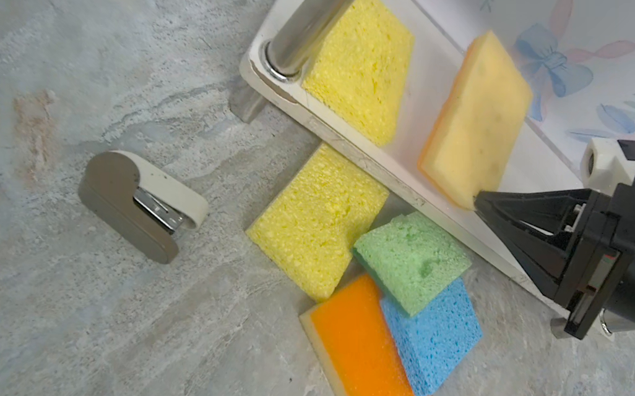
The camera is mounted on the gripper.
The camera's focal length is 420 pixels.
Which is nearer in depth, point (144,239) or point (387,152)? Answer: The closer one is point (144,239).
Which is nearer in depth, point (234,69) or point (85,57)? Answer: The closer one is point (85,57).
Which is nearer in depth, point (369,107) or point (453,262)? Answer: The closer one is point (369,107).
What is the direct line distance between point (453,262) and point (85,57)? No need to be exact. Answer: About 307 millimetres apart.
